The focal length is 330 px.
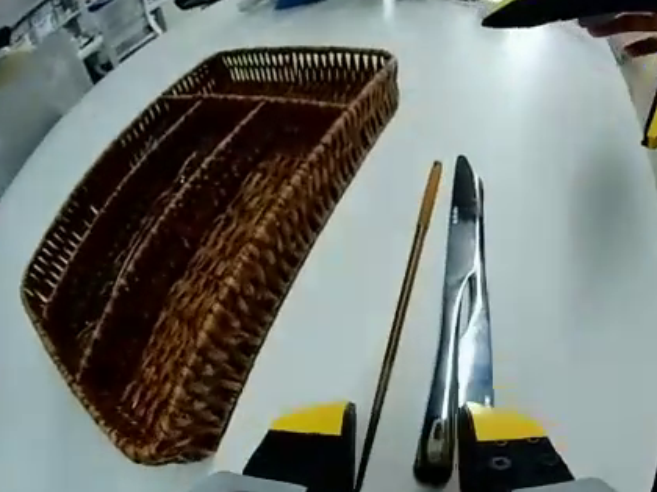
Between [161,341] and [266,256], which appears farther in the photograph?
[161,341]

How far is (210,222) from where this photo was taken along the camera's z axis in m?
0.23

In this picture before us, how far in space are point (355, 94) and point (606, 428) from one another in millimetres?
334

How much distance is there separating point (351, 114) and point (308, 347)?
0.491ft

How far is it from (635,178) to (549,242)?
0.13 m

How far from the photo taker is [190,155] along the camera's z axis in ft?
0.95

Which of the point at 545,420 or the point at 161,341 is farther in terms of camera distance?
the point at 161,341

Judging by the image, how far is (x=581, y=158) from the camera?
0.697 feet

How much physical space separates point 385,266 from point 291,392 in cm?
9.3

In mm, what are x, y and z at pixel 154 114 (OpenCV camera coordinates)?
(-199, -137, 305)

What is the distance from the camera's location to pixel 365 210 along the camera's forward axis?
22.4 cm

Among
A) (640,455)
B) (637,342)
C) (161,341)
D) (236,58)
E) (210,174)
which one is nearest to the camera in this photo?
(640,455)

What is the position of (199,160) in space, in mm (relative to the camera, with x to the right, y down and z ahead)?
(-125, -78, 288)

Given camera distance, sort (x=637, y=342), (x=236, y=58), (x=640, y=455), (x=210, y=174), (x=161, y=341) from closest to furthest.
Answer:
1. (x=640, y=455)
2. (x=637, y=342)
3. (x=161, y=341)
4. (x=210, y=174)
5. (x=236, y=58)

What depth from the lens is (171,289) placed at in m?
0.21

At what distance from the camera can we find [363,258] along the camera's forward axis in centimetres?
20.4

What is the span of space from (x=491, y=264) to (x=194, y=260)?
19.9 cm

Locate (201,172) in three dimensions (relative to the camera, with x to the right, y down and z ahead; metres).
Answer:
(-0.091, -0.049, 0.216)

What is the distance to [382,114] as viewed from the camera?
25.8cm

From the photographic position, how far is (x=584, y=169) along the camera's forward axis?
0.20 m

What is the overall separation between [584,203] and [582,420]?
0.519ft

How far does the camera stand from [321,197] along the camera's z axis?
0.21 metres

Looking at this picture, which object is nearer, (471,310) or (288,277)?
(471,310)
